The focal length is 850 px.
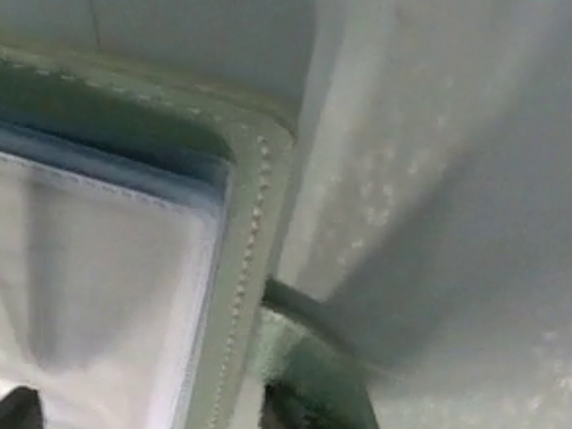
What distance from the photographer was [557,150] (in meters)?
0.095

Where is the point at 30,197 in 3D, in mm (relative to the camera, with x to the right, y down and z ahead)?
(-34, -2, 111)

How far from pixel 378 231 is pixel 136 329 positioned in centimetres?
4.3

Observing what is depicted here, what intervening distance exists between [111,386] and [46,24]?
6.7 cm

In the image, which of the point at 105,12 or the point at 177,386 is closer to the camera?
the point at 105,12

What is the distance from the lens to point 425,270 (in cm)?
11.4

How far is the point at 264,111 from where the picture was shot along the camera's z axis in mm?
107

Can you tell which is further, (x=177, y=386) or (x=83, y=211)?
(x=177, y=386)

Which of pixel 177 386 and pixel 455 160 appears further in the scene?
pixel 177 386

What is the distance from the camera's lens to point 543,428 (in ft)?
0.408

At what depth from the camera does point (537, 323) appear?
112 mm

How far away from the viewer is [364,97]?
10.0cm

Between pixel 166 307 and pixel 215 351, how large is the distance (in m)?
0.015

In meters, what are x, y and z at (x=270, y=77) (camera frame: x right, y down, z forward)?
(-0.002, -0.016, 0.103)

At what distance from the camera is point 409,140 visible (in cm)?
10.2

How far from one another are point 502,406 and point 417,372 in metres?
0.013

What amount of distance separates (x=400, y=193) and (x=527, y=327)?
0.025 metres

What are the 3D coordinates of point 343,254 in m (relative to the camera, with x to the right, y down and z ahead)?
(0.007, 0.006, 0.118)

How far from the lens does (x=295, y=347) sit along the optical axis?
136 millimetres

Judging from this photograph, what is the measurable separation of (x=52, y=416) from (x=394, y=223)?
9.2 centimetres

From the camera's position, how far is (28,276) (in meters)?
0.126
